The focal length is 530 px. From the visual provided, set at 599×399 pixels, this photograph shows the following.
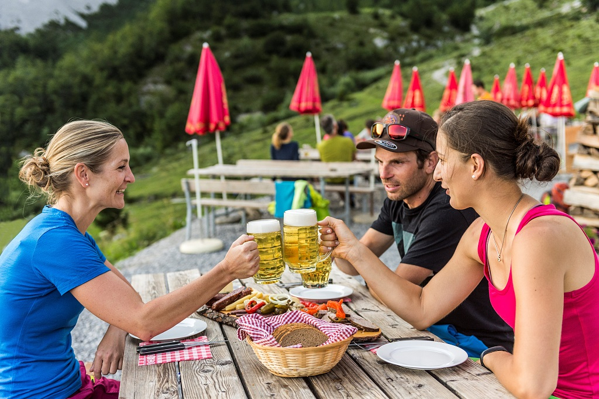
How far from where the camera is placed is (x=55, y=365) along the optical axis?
161 cm

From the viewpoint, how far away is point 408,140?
2.11 m

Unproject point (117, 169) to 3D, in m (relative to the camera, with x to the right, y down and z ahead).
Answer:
(-0.59, -0.10, 1.71)

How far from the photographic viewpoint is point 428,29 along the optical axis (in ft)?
74.1

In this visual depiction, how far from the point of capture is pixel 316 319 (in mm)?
1494

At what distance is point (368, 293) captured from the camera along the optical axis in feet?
6.86

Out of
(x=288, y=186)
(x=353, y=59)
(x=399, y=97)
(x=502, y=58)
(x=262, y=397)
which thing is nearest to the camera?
(x=262, y=397)

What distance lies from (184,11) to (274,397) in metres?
27.3

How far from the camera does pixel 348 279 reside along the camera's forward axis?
7.59 feet

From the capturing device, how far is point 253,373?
137cm

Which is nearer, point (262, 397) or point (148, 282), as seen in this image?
point (262, 397)

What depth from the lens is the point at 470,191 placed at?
1459 mm

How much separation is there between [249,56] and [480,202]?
81.4 ft

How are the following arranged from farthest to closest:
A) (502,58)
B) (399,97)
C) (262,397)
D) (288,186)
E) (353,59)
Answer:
(353,59) > (502,58) > (399,97) > (288,186) > (262,397)

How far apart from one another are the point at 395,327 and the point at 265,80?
76.5 feet

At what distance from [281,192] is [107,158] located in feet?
13.1

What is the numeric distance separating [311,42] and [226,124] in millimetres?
19260

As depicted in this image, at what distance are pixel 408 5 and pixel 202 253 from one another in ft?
67.7

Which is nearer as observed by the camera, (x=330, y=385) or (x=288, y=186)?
(x=330, y=385)

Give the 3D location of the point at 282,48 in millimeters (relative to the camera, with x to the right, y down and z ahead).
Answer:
(-815, -7145, 24969)

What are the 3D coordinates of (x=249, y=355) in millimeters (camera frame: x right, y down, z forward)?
(-141, 439, 1487)

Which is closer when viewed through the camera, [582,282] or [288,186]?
[582,282]

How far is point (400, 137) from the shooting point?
2.10 meters
